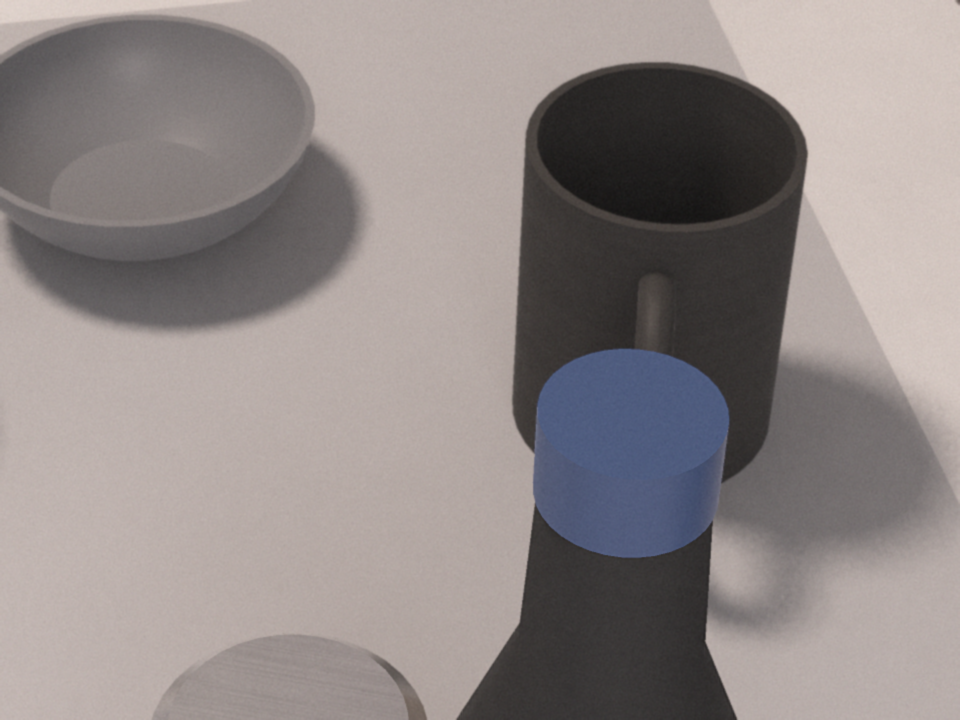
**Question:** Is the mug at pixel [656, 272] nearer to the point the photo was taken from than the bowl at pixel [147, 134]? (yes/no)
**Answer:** yes

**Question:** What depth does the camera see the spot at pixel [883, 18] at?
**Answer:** roughly 889 millimetres

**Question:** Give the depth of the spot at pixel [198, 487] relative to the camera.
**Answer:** roughly 701 millimetres

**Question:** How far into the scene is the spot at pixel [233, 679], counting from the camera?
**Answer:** roughly 473 millimetres

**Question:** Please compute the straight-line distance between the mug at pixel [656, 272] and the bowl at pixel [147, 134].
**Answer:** roughly 234 millimetres

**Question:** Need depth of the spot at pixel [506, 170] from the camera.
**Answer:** roughly 815 millimetres

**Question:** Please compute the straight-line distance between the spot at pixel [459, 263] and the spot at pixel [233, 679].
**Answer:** roughly 321 millimetres

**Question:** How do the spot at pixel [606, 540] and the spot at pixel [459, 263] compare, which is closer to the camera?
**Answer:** the spot at pixel [606, 540]

